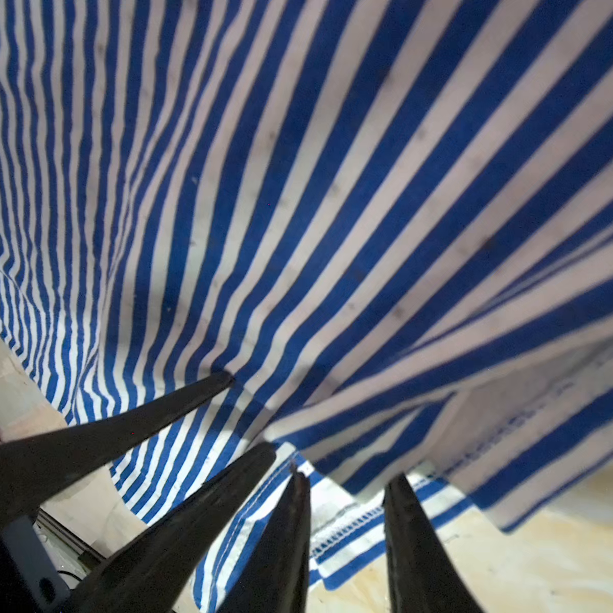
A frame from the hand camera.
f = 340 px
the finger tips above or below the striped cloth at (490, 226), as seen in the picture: Below
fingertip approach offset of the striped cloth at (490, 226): 0.2in
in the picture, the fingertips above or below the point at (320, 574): Above
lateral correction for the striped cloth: Right
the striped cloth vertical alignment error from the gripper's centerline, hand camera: Up: 2.7in
